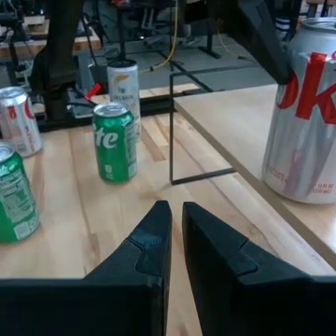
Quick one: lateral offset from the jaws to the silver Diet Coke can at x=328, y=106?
97 mm right.
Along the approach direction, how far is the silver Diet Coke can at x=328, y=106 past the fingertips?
93 mm.
